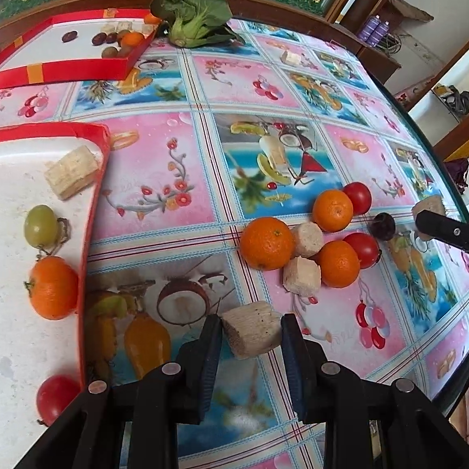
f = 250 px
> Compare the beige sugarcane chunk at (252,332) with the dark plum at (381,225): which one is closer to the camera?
beige sugarcane chunk
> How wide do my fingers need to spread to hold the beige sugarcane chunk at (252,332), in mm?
27
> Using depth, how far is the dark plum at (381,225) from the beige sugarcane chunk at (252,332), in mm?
178
